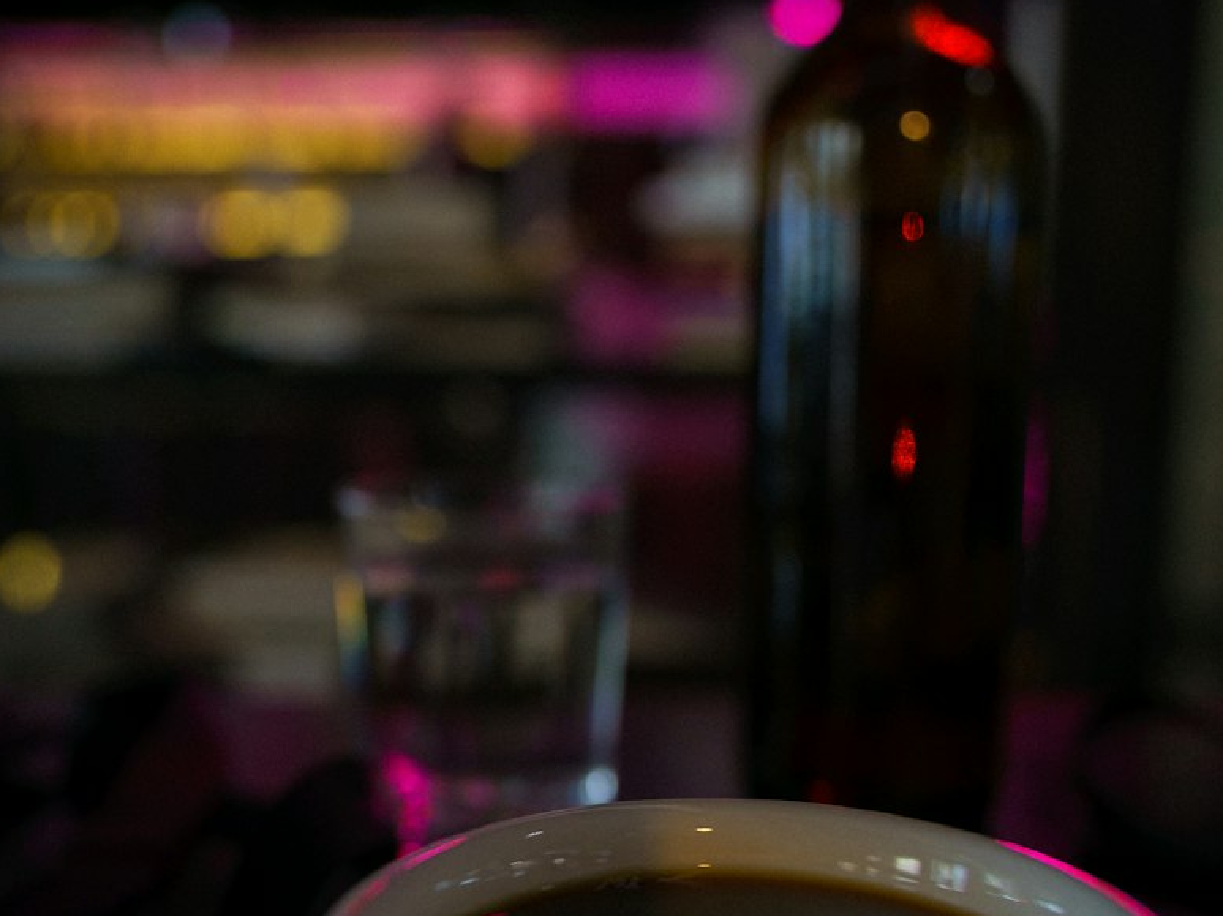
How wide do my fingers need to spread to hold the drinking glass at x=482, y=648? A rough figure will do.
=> About 7 cm
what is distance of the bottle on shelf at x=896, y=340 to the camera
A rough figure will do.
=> About 41 cm
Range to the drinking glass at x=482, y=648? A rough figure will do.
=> About 44 cm
